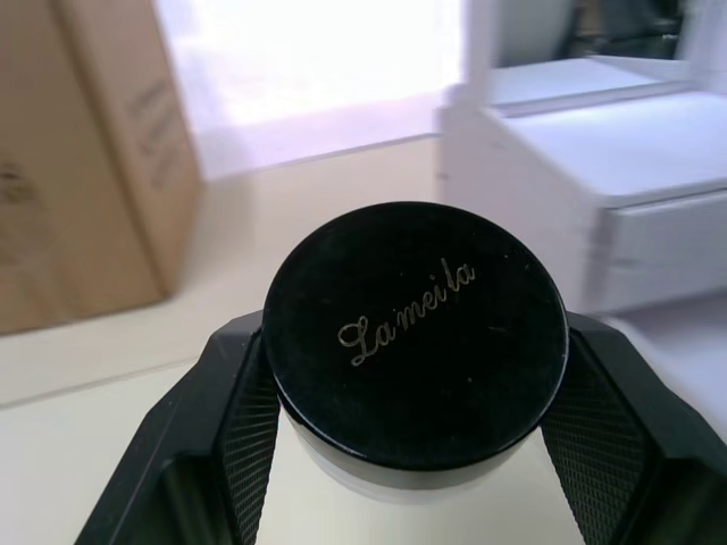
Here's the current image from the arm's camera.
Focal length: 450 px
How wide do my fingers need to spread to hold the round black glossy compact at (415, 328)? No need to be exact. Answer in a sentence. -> The span of the round black glossy compact at (415, 328) from edge to edge is 5 cm.
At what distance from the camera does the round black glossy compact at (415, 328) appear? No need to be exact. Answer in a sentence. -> The round black glossy compact at (415, 328) sits 7 cm from the camera.
